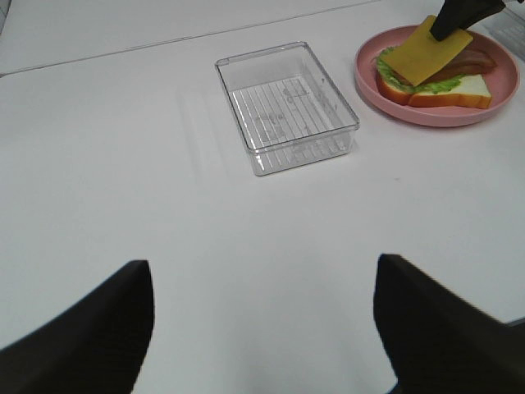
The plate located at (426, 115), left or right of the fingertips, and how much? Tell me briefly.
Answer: Around 207 mm to the right.
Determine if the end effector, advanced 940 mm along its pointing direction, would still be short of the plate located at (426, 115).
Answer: No
